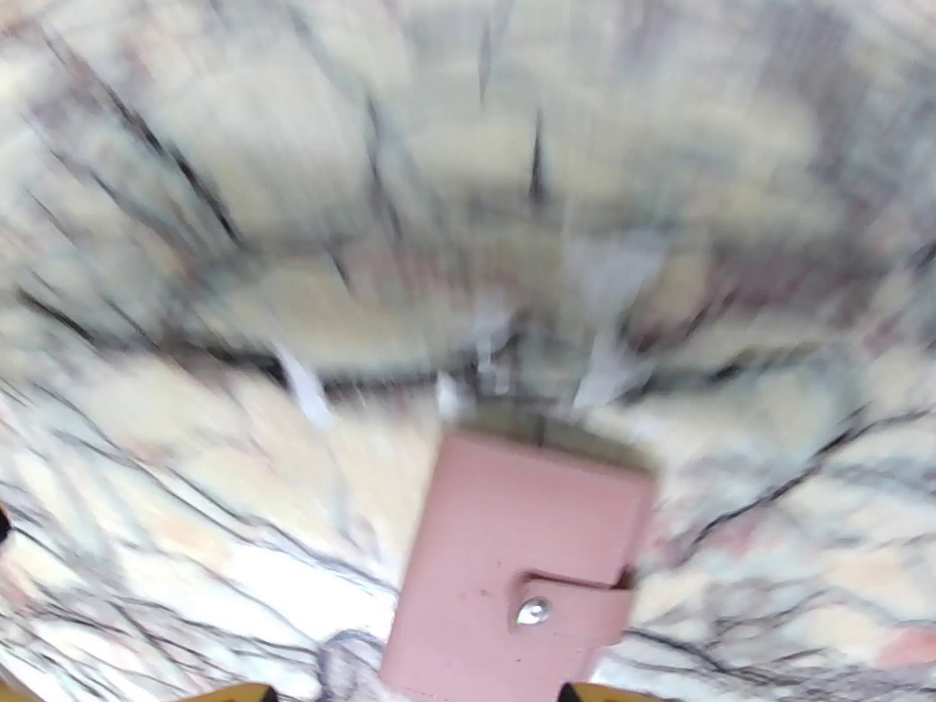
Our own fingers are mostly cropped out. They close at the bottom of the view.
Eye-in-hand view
Align with the card holder at pixel (478, 570): left or right? right
Is the card holder at pixel (478, 570) beyond where the jaws end up after a 4 cm advance along their pointing direction? Yes or no? Yes
